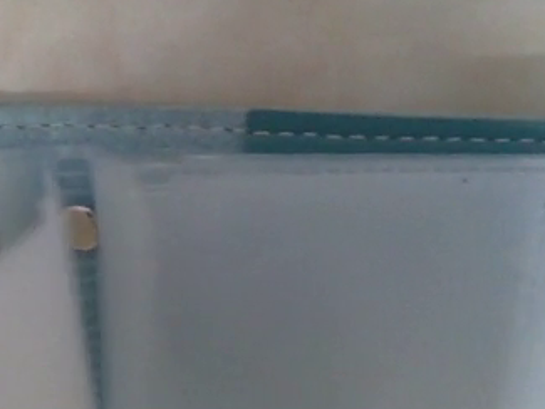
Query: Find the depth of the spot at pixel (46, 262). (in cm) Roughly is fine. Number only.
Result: 8
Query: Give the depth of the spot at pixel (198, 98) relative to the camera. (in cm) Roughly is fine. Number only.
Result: 9
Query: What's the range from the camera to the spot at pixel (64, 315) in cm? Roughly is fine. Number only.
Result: 8
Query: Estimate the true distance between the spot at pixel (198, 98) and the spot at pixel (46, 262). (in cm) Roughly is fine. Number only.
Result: 3
